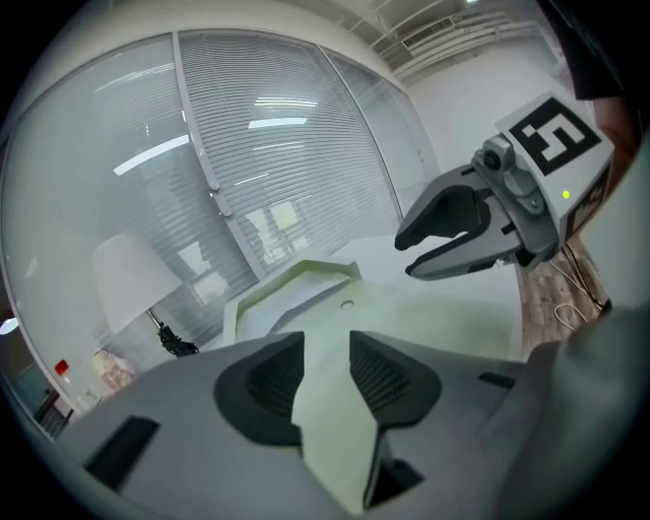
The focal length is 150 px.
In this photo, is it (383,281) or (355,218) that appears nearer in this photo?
(383,281)

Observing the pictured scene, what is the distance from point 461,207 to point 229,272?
0.548 meters

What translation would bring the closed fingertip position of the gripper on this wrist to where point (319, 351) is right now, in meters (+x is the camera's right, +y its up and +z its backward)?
(-0.020, -0.091, -0.103)

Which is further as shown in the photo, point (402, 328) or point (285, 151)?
point (285, 151)

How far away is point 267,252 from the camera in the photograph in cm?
50.2

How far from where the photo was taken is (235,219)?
0.419 meters

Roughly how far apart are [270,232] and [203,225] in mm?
216

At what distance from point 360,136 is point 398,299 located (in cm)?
98.0

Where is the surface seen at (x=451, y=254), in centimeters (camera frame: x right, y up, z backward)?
(9.7, 0.2, -10.1)

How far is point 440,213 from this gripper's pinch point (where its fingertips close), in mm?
146

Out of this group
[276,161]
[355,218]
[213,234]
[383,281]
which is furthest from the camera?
[355,218]

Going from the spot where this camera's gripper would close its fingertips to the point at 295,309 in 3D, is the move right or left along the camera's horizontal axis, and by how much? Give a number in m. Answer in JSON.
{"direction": "left", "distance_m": 0.079}

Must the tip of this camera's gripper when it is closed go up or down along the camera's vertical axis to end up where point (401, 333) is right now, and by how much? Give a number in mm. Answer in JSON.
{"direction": "down", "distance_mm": 52}

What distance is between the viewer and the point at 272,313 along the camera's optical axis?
0.332 meters

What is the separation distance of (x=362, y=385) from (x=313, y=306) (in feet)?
0.777

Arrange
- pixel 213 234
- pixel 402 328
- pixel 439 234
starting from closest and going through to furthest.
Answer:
pixel 439 234 → pixel 402 328 → pixel 213 234

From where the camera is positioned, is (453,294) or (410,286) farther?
(410,286)

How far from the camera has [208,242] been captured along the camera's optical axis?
392 mm

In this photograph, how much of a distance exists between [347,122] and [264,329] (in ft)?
3.520

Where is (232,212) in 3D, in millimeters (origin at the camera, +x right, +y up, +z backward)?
(-285, 134, -407)

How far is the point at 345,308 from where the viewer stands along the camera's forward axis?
0.279 m

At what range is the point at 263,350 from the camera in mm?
60

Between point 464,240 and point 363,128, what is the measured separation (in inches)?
43.18

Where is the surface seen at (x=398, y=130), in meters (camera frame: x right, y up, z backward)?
(0.663, 1.186, -1.109)

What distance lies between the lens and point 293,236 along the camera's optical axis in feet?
1.835

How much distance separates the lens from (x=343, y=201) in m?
0.707

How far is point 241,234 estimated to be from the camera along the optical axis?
17.05 inches
